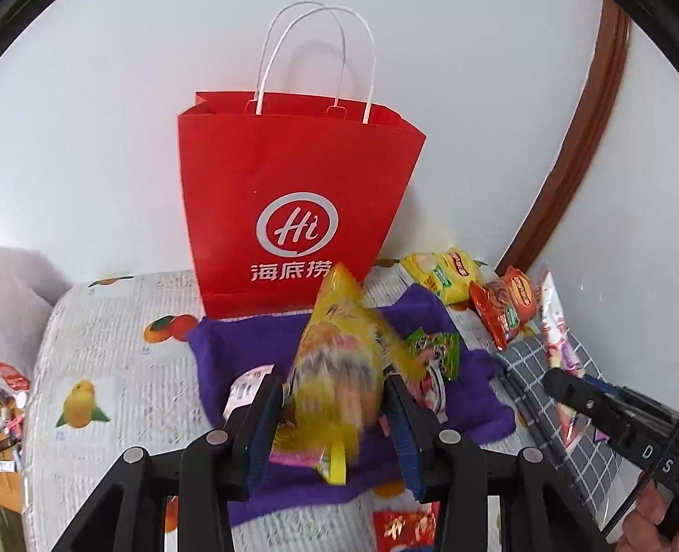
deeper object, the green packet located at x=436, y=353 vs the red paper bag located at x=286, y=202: The green packet
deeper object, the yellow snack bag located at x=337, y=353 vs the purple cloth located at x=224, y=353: The purple cloth
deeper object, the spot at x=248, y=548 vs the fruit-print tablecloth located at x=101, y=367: The fruit-print tablecloth located at x=101, y=367
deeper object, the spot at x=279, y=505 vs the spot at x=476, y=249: The spot at x=476, y=249
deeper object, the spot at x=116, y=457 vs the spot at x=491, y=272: The spot at x=491, y=272
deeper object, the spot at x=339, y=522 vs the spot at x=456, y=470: The spot at x=339, y=522
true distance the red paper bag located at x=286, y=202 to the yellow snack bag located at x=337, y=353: 7.7 inches
